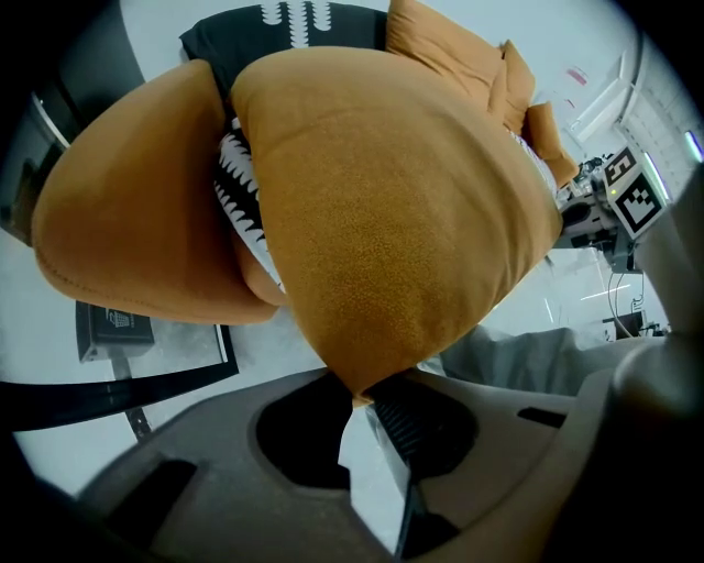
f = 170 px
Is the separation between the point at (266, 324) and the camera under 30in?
Yes
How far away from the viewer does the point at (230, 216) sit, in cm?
15.9
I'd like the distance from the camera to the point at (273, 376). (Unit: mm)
444
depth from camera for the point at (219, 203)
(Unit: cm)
17.0
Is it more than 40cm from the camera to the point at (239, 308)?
No
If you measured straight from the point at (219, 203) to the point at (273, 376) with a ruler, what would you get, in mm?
487
